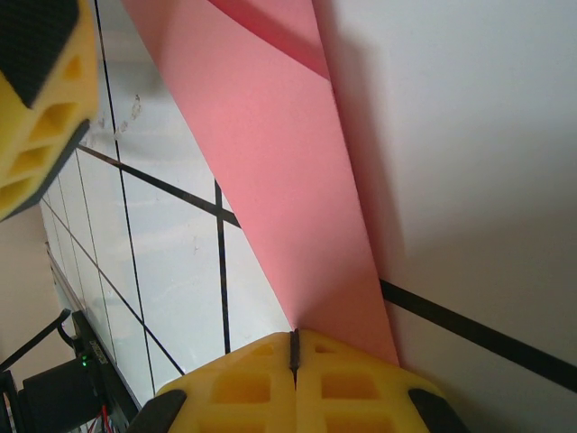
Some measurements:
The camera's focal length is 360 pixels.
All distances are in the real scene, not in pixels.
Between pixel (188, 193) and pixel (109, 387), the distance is 29.3 cm.
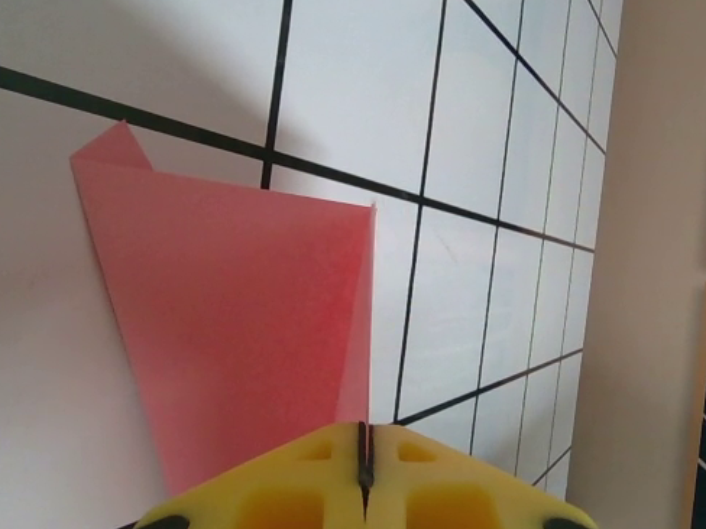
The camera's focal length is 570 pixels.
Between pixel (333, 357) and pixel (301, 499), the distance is 11.6 cm.
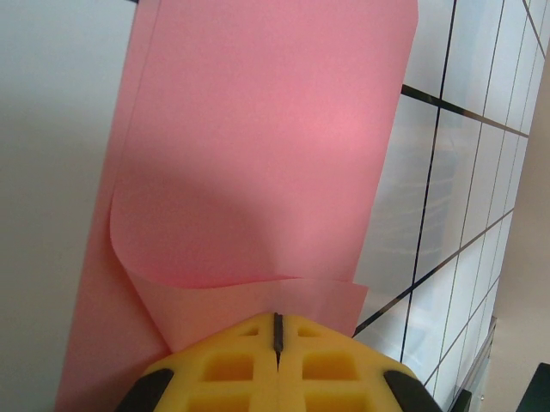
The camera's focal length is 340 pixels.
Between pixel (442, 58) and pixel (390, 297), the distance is 11.8 cm.
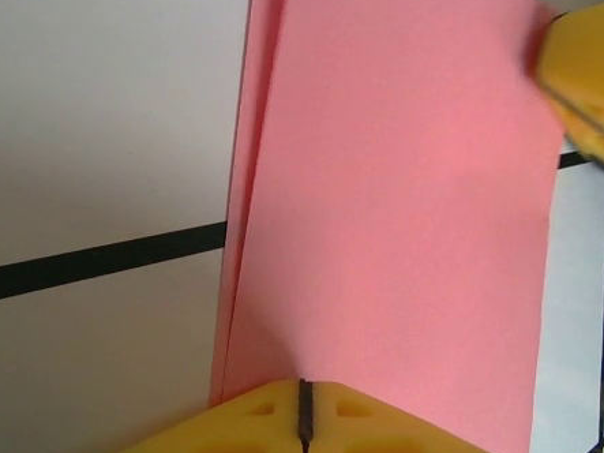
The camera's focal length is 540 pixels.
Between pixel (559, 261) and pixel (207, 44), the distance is 11.8 cm.
